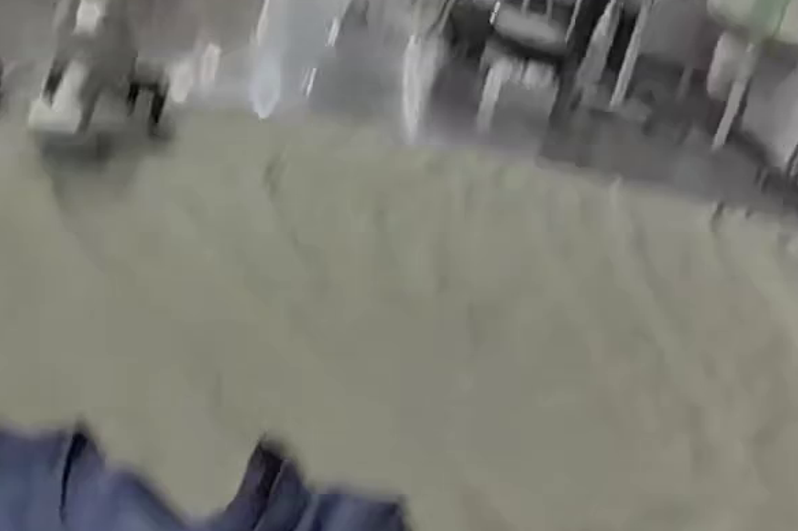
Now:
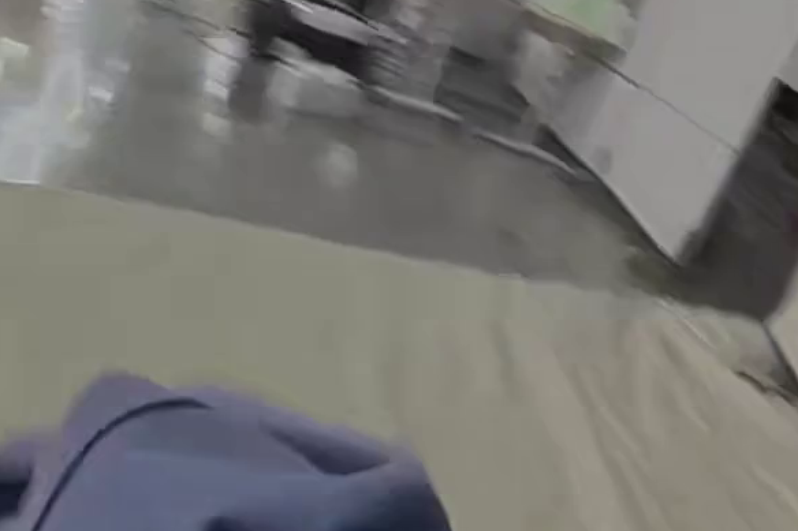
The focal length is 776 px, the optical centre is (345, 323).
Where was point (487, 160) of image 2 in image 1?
[687, 159]
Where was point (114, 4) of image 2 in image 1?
[314, 17]
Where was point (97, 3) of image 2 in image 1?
[298, 16]
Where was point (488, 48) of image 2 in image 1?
[680, 54]
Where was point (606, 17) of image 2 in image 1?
[788, 17]
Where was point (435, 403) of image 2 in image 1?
[678, 273]
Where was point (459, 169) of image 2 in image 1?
[656, 165]
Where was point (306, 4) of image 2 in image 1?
[503, 11]
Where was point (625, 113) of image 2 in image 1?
out of view
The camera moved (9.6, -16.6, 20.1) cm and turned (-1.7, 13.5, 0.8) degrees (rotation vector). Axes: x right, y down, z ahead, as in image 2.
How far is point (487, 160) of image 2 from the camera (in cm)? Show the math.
Same point in image 1: (687, 159)
Lens distortion: too large to triangulate
Depth by eye ~ 356.2 cm
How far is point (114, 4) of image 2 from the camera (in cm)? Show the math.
Same point in image 1: (314, 17)
Lens distortion: too large to triangulate
Depth by eye ~ 445.8 cm
